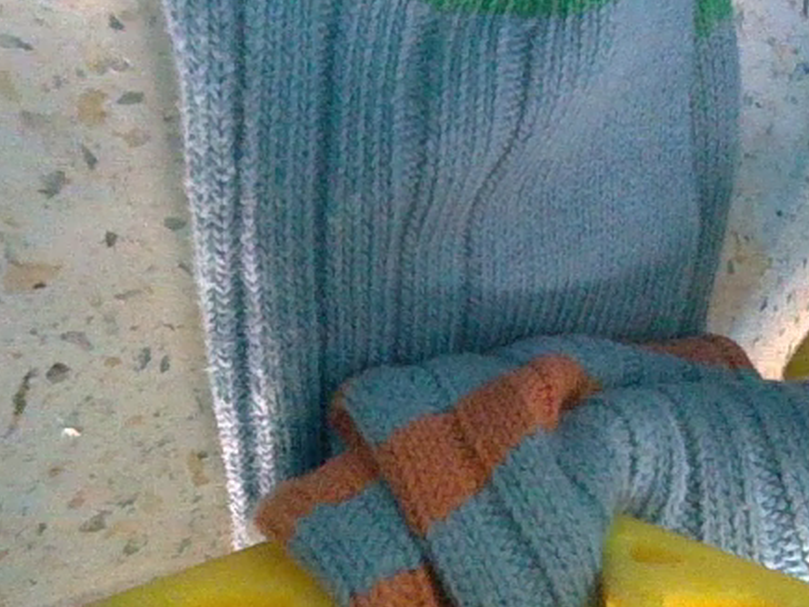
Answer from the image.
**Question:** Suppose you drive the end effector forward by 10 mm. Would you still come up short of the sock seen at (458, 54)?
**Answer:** Yes.

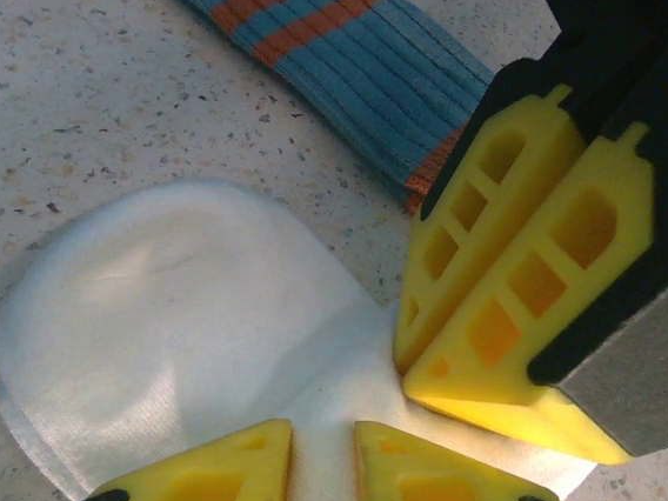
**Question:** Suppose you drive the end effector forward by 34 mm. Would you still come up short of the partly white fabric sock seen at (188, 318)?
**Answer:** No.

